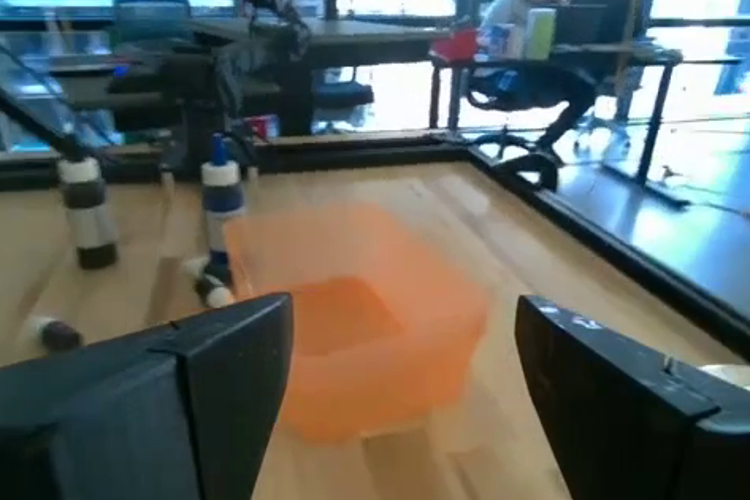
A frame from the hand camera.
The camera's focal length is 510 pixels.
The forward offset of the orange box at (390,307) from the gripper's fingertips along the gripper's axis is 25cm.
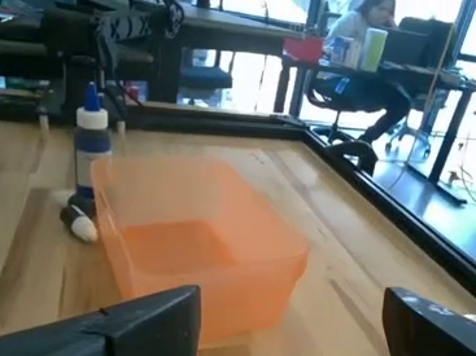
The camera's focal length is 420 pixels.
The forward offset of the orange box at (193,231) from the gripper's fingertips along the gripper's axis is 28cm.
